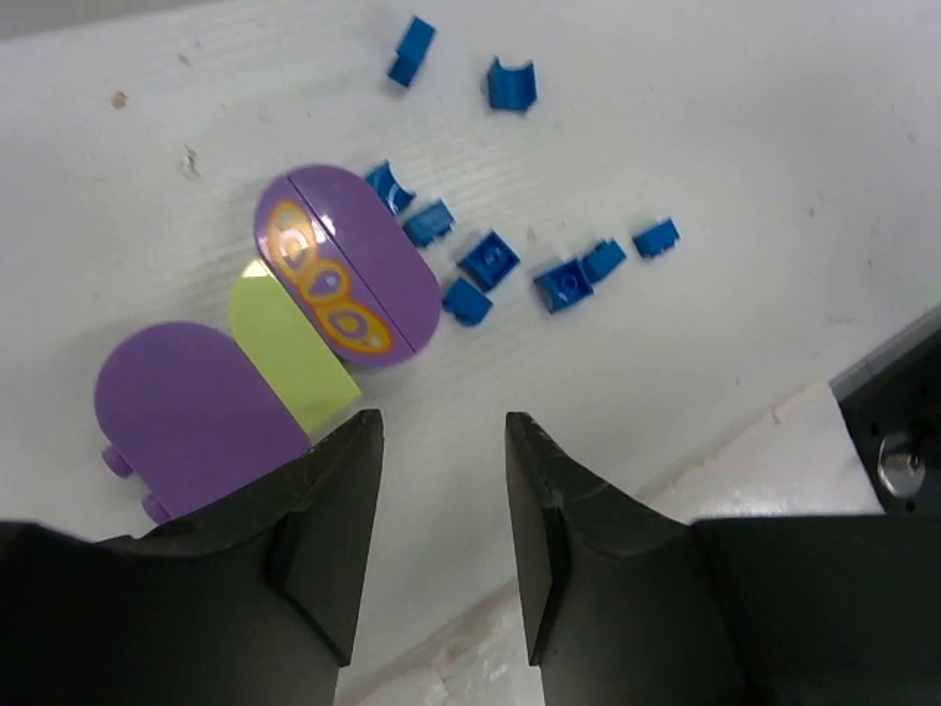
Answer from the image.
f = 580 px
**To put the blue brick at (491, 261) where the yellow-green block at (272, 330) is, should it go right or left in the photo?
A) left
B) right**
A

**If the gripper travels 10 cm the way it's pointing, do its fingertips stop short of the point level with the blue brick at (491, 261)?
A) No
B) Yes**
A

